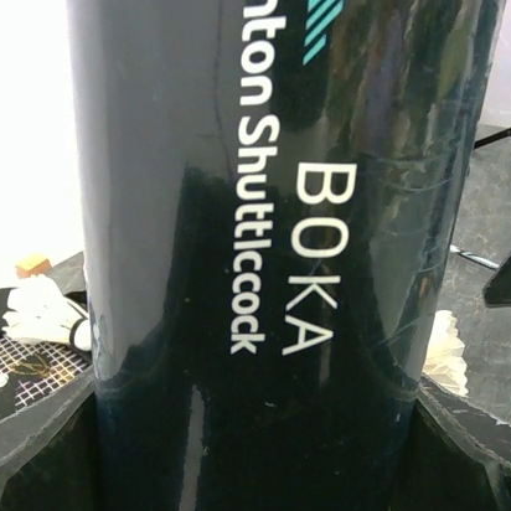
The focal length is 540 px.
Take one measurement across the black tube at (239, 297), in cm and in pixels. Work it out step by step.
True size: about 5.8 cm
Edge pixels: (89, 297), (435, 297)
Apparent size = 435 - 89 = 346 px
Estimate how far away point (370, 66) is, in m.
0.07
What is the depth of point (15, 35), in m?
0.56
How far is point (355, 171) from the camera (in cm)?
7.0
